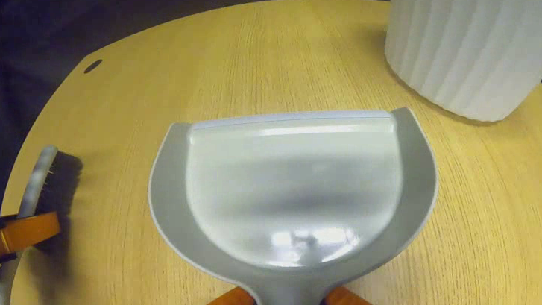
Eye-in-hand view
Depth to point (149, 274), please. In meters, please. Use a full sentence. The depth of point (149, 274) is 0.137 m.
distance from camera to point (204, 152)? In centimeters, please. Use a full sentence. The z-distance from the camera to point (204, 152) is 18.4 cm.
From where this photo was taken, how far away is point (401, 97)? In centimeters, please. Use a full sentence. Seen from the camera, point (401, 97) lies at a depth of 19.7 cm.
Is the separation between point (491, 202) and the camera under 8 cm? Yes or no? No.
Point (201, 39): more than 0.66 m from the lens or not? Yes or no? No.
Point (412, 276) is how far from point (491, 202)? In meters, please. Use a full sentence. As the crow flies, point (491, 202) to point (412, 276) is 0.098 m.
